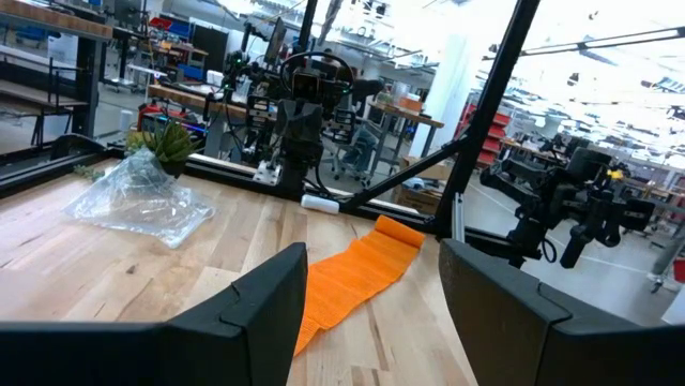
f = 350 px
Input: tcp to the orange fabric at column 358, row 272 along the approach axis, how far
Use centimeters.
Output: 36.7 centimeters
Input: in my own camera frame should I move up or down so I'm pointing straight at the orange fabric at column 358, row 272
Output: down
